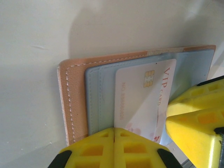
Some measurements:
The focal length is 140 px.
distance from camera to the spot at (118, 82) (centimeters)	8
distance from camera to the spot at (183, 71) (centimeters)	12
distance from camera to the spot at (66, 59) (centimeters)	7
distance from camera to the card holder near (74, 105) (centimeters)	7
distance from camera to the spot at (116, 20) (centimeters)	7
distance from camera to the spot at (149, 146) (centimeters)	7
